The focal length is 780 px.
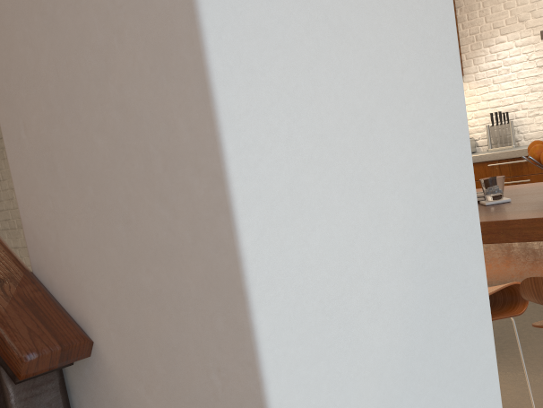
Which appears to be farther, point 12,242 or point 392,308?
point 12,242

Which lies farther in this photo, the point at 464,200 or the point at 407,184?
the point at 464,200

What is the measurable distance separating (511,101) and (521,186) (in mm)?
4758

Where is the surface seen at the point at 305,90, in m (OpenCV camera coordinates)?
(0.04, -0.12, 0.86)

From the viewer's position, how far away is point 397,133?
3.18 ft

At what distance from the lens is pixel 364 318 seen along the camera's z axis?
2.96 ft

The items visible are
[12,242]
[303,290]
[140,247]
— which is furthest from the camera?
[12,242]

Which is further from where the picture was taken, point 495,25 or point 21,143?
point 495,25

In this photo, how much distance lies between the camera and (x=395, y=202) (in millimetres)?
957

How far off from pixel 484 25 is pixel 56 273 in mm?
7682

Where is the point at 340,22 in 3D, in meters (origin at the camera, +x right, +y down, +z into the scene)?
(0.08, -0.20, 0.91)

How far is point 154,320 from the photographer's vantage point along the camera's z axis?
2.95ft

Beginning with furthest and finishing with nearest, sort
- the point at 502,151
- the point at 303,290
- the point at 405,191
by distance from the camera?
the point at 502,151
the point at 405,191
the point at 303,290

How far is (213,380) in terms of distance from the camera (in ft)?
2.76

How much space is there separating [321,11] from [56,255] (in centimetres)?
46

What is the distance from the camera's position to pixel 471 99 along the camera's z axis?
8.31 meters

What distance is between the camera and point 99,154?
3.02 feet

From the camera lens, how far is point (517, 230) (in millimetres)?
2420

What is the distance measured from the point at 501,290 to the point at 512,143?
5.51 m

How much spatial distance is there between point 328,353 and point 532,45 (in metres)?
7.53

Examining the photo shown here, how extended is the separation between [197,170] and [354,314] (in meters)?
0.25

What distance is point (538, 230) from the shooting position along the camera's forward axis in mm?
2375

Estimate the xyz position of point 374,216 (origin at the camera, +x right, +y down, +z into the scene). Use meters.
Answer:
(0.12, 0.02, 0.93)
